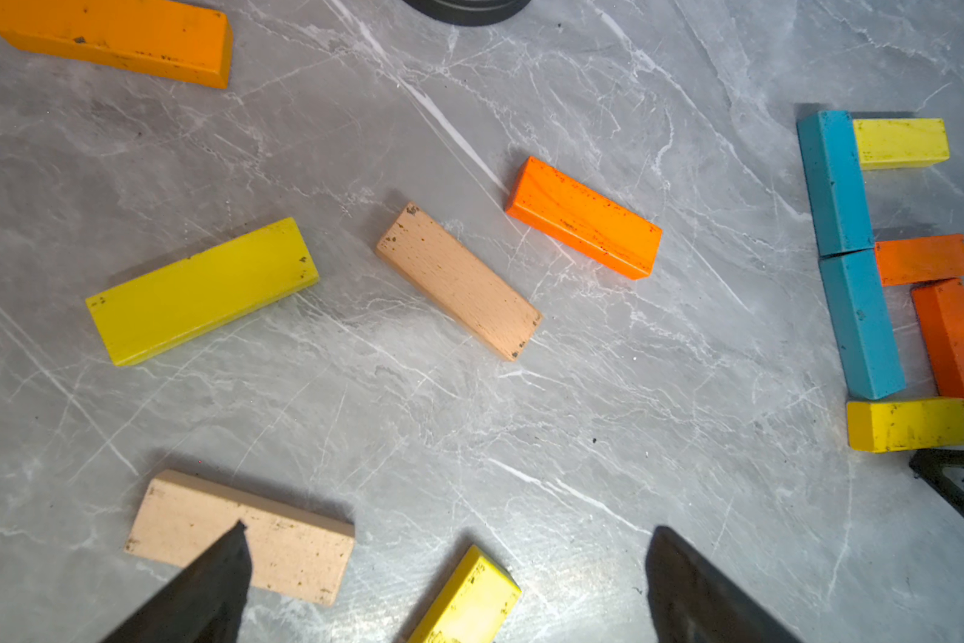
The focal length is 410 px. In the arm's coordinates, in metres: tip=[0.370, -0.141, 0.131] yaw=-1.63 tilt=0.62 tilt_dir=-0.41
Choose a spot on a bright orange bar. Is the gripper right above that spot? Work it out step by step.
Bright orange bar: at (584, 218)
Where the gripper would land: (397, 452)
Error right in the picture ≈ 0.099 m
Error up in the picture ≈ 0.116 m
Picture right, in the arm's axes = (cos(yaw), sin(yaw)) = (cos(-1.63), sin(-1.63)) = (-0.059, -0.998)
Picture up, in the arm's axes = (-sin(yaw), cos(yaw)) = (0.998, -0.059)
Move = error right · picture right + error up · picture up = 0.099 · (-0.059, -0.998) + 0.116 · (0.998, -0.059) = (0.110, -0.106) m
Goal = tip + move = (0.370, -0.141) + (0.110, -0.106) = (0.480, -0.247) m
Distance to move = √(0.110² + (-0.106)²) = 0.153 m
Lined up (within 0.02 m)? 0.153 ≥ 0.02, so no
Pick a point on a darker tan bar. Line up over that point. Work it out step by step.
Darker tan bar: at (460, 282)
Where the gripper would land: (397, 452)
Error right in the picture ≈ 0.028 m
Error up in the picture ≈ 0.080 m
Picture right, in the arm's axes = (cos(yaw), sin(yaw)) = (cos(-1.63), sin(-1.63)) = (-0.059, -0.998)
Picture up, in the arm's axes = (-sin(yaw), cos(yaw)) = (0.998, -0.059)
Move = error right · picture right + error up · picture up = 0.028 · (-0.059, -0.998) + 0.080 · (0.998, -0.059) = (0.078, -0.033) m
Goal = tip + move = (0.370, -0.141) + (0.078, -0.033) = (0.448, -0.174) m
Distance to move = √(0.078² + (-0.033)²) = 0.085 m
Already lined up (within 0.02 m)? 0.085 ≥ 0.02, so no
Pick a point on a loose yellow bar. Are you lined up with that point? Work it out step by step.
Loose yellow bar: at (202, 291)
Where the gripper would land: (397, 452)
Error right in the picture ≈ -0.087 m
Error up in the picture ≈ 0.071 m
Picture right, in the arm's axes = (cos(yaw), sin(yaw)) = (cos(-1.63), sin(-1.63)) = (-0.059, -0.998)
Picture up, in the arm's axes = (-sin(yaw), cos(yaw)) = (0.998, -0.059)
Move = error right · picture right + error up · picture up = -0.087 · (-0.059, -0.998) + 0.071 · (0.998, -0.059) = (0.076, 0.083) m
Goal = tip + move = (0.370, -0.141) + (0.076, 0.083) = (0.446, -0.058) m
Distance to move = √(0.076² + 0.083²) = 0.113 m
Lined up (within 0.02 m)? 0.113 ≥ 0.02, so no
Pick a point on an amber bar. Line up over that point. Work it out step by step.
Amber bar: at (111, 23)
Where the gripper would land: (397, 452)
Error right in the picture ≈ -0.129 m
Error up in the picture ≈ 0.181 m
Picture right, in the arm's axes = (cos(yaw), sin(yaw)) = (cos(-1.63), sin(-1.63)) = (-0.059, -0.998)
Picture up, in the arm's axes = (-sin(yaw), cos(yaw)) = (0.998, -0.059)
Move = error right · picture right + error up · picture up = -0.129 · (-0.059, -0.998) + 0.181 · (0.998, -0.059) = (0.188, 0.118) m
Goal = tip + move = (0.370, -0.141) + (0.188, 0.118) = (0.558, -0.023) m
Distance to move = √(0.188² + 0.118²) = 0.222 m
Already lined up (within 0.02 m)? 0.222 ≥ 0.02, so no
